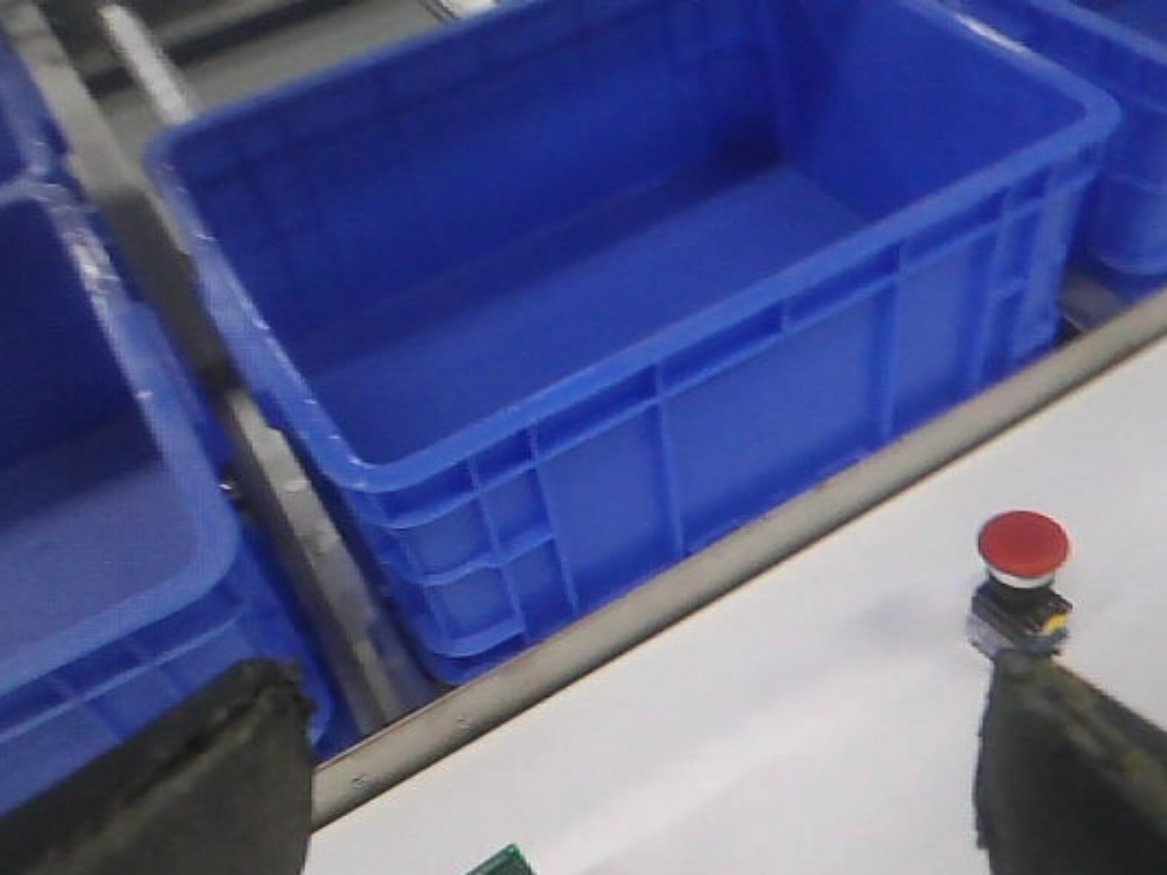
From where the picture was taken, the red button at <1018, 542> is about 47.5cm away.
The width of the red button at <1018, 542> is 3.8cm.
